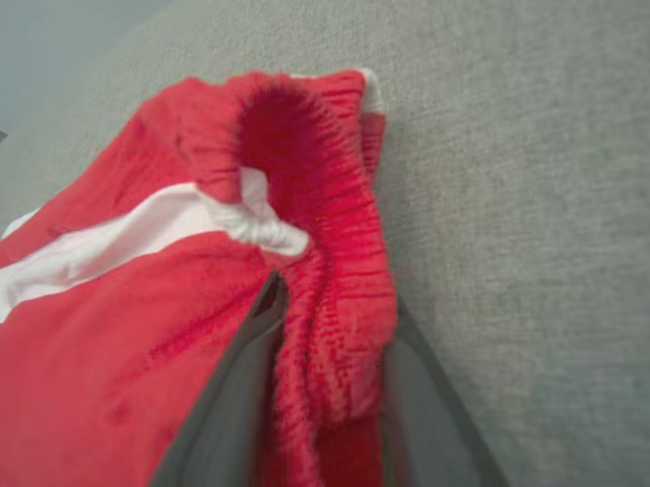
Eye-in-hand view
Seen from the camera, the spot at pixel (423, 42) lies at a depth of 110 mm.
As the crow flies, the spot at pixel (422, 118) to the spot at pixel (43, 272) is 199 mm.
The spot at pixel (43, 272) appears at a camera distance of 168 mm.
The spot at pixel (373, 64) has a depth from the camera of 116 mm.
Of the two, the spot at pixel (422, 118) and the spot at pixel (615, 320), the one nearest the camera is the spot at pixel (615, 320).
